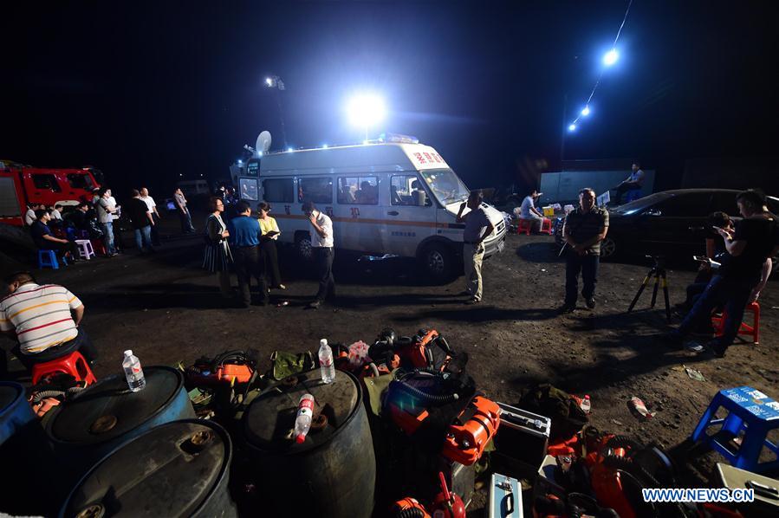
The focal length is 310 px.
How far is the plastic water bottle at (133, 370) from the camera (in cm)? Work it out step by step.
Opposite edges: (127, 349), (138, 391)
True size ≈ 29.3 cm
Size in pixels = √((138 - 127)² + (391 - 349)²) = 43 px
Depth = focal length × true size / size in pixels = 310 × 29.3 / 43 = 211.2 cm
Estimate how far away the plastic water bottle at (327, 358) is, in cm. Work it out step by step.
Opposite edges: (323, 338), (329, 383)
True size ≈ 31.9 cm
Size in pixels = √((329 - 323)² + (383 - 338)²) = 45 px
Depth = focal length × true size / size in pixels = 310 × 31.9 / 45 = 219.8 cm
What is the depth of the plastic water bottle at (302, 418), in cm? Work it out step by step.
Opposite edges: (309, 393), (298, 443)
True size ≈ 29.1 cm
Size in pixels = √((309 - 298)² + (443 - 393)²) = 51 px
Depth = focal length × true size / size in pixels = 310 × 29.1 / 51 = 176.9 cm
